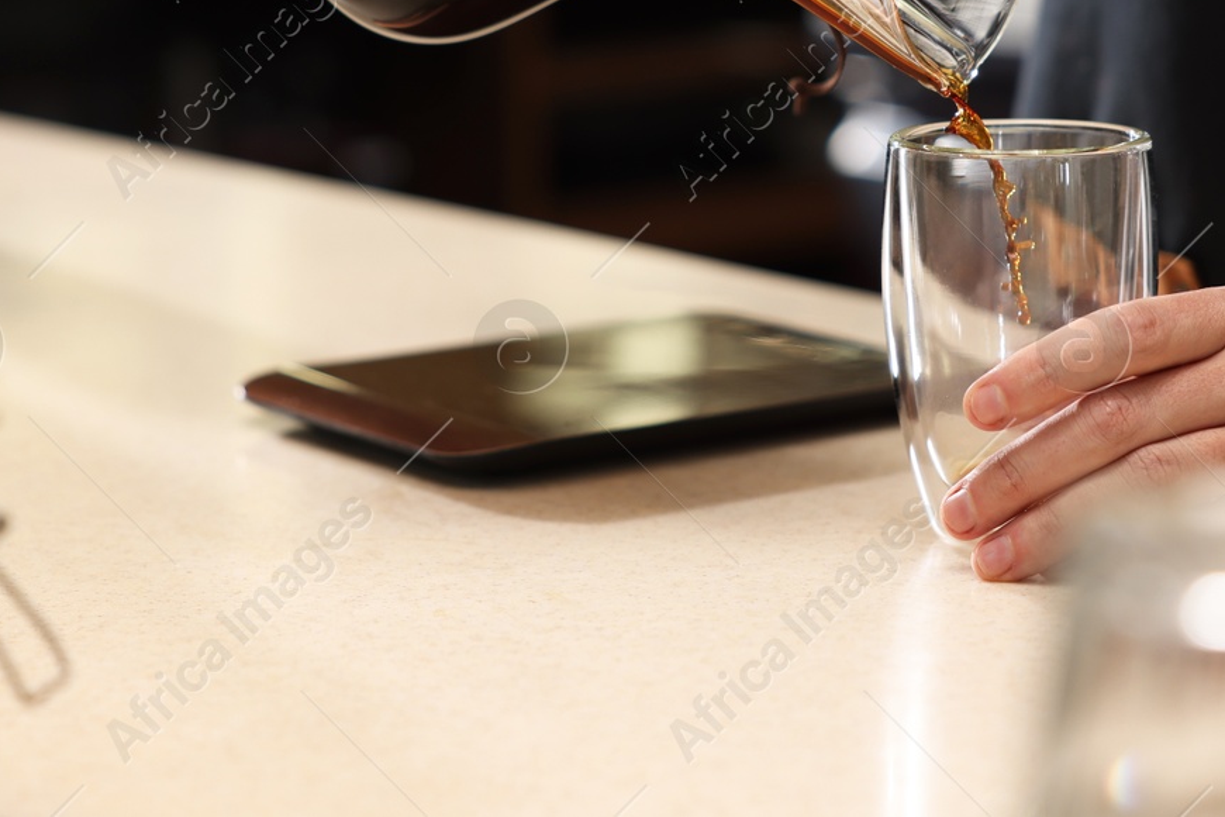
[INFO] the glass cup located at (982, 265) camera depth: 951 millimeters.
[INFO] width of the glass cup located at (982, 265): 75 millimeters.
